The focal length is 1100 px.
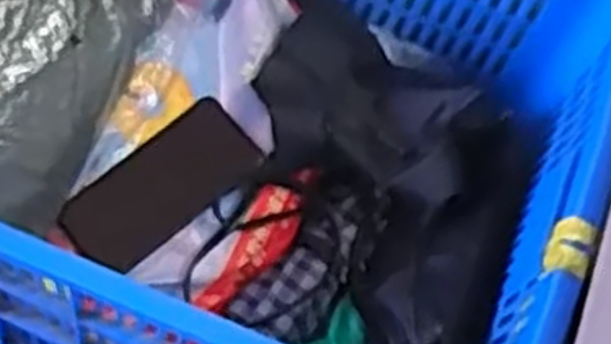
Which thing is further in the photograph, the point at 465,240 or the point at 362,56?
the point at 362,56

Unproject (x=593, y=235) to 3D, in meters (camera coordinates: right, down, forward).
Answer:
(0.183, 0.041, 0.734)

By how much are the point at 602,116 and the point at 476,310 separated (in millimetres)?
165

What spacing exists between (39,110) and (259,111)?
0.623ft

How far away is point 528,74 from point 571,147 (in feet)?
0.533

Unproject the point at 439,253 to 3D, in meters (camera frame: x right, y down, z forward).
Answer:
(0.103, 0.064, 0.877)

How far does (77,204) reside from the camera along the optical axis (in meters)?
0.887

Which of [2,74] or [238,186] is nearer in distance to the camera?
[2,74]

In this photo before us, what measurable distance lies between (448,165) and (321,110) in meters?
0.110

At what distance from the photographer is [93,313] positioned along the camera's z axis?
780 mm

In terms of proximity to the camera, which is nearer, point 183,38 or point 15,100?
point 15,100

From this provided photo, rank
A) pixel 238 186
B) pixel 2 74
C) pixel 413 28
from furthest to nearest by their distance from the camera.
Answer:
pixel 413 28 > pixel 238 186 > pixel 2 74

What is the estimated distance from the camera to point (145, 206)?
0.900m

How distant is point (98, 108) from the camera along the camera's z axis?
0.883 meters

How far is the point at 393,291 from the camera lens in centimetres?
87.9

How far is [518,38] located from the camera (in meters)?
0.963

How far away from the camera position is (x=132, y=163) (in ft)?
2.952

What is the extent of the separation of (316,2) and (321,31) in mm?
36

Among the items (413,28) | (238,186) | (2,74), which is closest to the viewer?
(2,74)

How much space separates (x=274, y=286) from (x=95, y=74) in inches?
8.93

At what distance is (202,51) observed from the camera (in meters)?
0.926

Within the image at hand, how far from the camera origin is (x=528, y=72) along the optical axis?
39.11 inches

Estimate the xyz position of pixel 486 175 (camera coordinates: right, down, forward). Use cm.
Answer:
(14.1, 0.3, 89.2)
